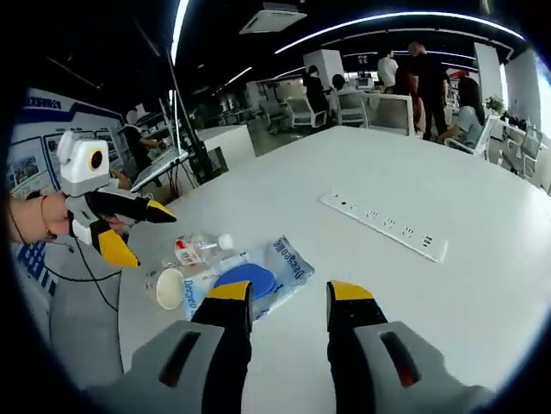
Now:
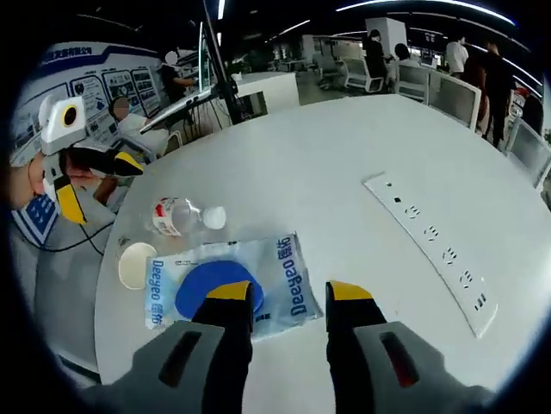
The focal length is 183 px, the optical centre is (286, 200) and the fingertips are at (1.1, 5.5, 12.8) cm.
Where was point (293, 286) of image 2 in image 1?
[291, 263]
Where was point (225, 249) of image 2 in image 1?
[239, 259]
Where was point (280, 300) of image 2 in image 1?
[286, 274]
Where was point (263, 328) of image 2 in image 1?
[281, 292]
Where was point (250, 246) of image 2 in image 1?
[256, 252]
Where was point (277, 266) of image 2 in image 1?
[278, 256]
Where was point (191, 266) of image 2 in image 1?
[215, 277]
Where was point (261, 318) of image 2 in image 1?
[278, 288]
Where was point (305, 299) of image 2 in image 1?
[301, 266]
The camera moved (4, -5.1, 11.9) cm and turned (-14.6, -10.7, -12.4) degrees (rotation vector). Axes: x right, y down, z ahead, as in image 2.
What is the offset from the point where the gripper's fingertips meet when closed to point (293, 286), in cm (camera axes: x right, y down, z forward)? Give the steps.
In image 1: (291, 263)
Lens distortion: small
Corrected for the turn = (291, 263) rotated by (14.6, 10.7, 12.4) degrees = (316, 218)
Disparity in y = 218 - 286 = -68 px
Pixels from centre = 218 - 200 = 18 px
Depth = (focal length × move down - pixels from centre × move ahead) / disparity = (183 × (-5.1) - 18 × 11.9) / (-68) = (-933.3 - 214.2) / (-68) = -1147.5 / (-68) = 16.9 cm
Right of the camera ≈ 0.8 cm
Down from the camera ≈ 8.6 cm
Offset = (right, down, depth) - fingertips = (0.8, 8.6, 16.9) - (1.1, 5.5, 12.8) = (-0.3, 3.1, 4.1) cm
If I closed now, would that point be between the fingertips? no
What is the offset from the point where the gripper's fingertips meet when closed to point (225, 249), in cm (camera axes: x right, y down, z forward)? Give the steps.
In image 1: (239, 259)
Lens distortion: small
Corrected for the turn = (239, 259) rotated by (14.6, 10.7, 12.4) degrees = (269, 203)
Disparity in y = 203 - 249 = -46 px
Pixels from centre = 203 - 200 = 3 px
Depth = (focal length × move down - pixels from centre × move ahead) / disparity = (183 × (-5.1) - 3 × 11.9) / (-46) = (-933.3 - 35.7) / (-46) = -969 / (-46) = 21.1 cm
Right of the camera ≈ -7.5 cm
Down from the camera ≈ 6.1 cm
Offset = (right, down, depth) - fingertips = (-7.5, 6.1, 21.1) - (1.1, 5.5, 12.8) = (-8.6, 0.6, 8.3) cm
If I closed now, would that point be between the fingertips? no
